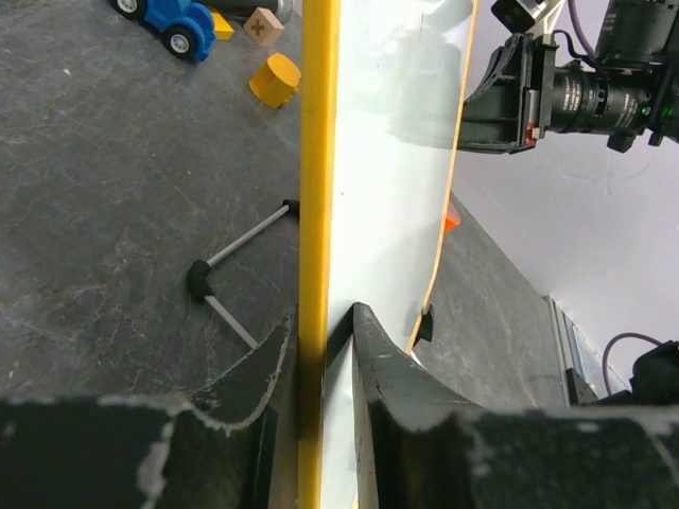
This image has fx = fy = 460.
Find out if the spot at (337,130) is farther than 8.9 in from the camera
nope
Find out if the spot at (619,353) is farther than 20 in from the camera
yep
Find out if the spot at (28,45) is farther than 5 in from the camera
yep
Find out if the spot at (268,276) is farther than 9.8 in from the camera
yep
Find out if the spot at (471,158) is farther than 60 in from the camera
nope
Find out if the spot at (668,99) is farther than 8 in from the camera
yep
